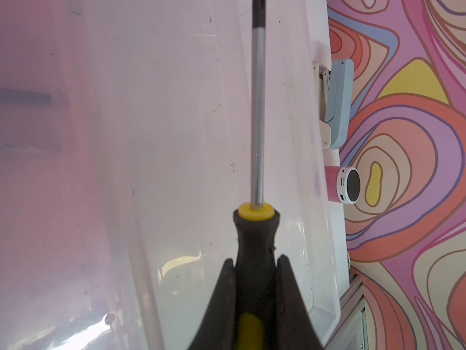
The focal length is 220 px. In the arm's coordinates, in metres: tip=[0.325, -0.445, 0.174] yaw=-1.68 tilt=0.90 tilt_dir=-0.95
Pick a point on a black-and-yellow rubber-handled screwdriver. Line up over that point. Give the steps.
Black-and-yellow rubber-handled screwdriver: at (256, 317)
Spot straight below the gripper: (129, 216)
Gap right in the image ≈ -0.007 m, after correcting for the viewing angle (in raw pixels, the point is right of the landing spot)
Gap up in the image ≈ -0.008 m
Image right, in the arm's axes = (cos(yaw), sin(yaw)) = (cos(-1.68), sin(-1.68)) = (-0.109, -0.994)
Image up, in the arm's axes = (-sin(yaw), cos(yaw)) = (0.994, -0.109)
Move = gap right × image right + gap up × image up = -0.007 × (-0.109, -0.994) + (-0.008) × (0.994, -0.109) = (-0.007, 0.008) m
Target = tip + move = (0.325, -0.445) + (-0.007, 0.008) = (0.318, -0.437) m
Length of the move = √((-0.007)² + 0.008²) = 0.011 m
Lined up to begin with (within 0.02 m)? 0.011 < 0.02, so yes
